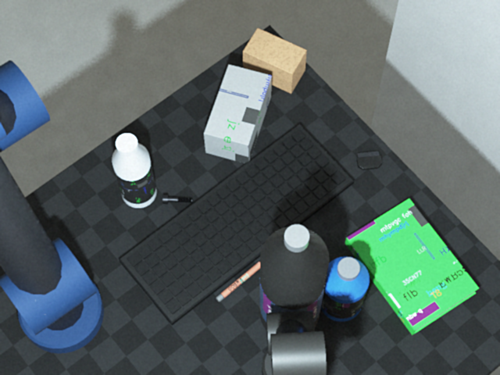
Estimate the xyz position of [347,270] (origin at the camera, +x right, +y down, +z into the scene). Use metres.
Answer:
(0.132, 0.113, 1.406)

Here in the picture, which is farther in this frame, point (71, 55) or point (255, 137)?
point (71, 55)

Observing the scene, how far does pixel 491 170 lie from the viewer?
219.5 cm

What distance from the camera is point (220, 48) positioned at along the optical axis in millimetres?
2766

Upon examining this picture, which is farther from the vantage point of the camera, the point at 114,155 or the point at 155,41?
the point at 155,41

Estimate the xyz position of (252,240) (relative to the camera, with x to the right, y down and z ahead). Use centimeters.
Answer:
(0.4, 7.9, 156.3)

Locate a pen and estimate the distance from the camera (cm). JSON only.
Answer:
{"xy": [238, 282], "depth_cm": 154.5}

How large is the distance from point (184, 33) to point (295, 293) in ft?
5.211

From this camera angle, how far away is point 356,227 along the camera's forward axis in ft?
5.211

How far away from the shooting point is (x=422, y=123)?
7.634 ft

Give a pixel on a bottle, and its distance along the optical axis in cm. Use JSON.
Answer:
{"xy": [292, 272], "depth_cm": 128.4}

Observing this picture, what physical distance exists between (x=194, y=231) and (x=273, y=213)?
0.400 ft

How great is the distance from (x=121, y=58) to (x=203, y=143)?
46.08 inches

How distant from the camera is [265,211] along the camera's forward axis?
1.585 m

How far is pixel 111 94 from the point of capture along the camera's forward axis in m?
2.712

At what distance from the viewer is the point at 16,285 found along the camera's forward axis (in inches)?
53.77

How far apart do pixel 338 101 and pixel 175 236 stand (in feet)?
1.149

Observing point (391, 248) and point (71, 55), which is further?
point (71, 55)

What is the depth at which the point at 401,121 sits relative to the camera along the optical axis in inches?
94.85
